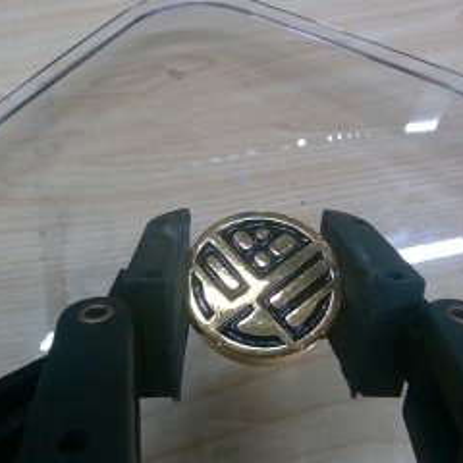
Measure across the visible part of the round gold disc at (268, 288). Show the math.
Physical span ≈ 3.1 cm
Edges: (186, 288), (338, 288)
Apparent span = 338 - 186 = 152 px
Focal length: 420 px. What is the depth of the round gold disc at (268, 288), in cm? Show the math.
Depth = focal length × physical span / apparent span = 420 × 3.1 / 152 = 8.6 cm
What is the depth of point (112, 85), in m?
0.20
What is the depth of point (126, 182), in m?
0.17
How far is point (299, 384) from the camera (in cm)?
12.8
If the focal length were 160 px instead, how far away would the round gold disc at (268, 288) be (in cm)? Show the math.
Depth = focal length × physical span / apparent span = 160 × 3.1 / 152 = 3.3 cm
